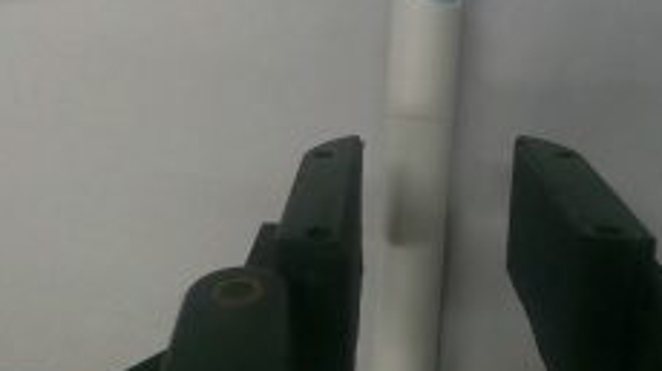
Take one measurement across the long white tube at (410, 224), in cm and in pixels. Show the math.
Real size ~ 1.1 cm
Opposite edges: (385, 223), (446, 227)
Size in the image = sqrt((446 - 385)**2 + (227 - 223)**2) = 61 px
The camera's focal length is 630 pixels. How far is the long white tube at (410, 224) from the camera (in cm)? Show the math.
Distance from the camera = focal length * real size / size in the image = 630 * 1.1 / 61 = 11.4 cm
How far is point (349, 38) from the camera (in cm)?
12.3
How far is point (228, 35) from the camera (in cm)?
13.0
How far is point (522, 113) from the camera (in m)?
0.12
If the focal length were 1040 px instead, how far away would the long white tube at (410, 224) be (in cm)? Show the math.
Distance from the camera = focal length * real size / size in the image = 1040 * 1.1 / 61 = 18.8 cm
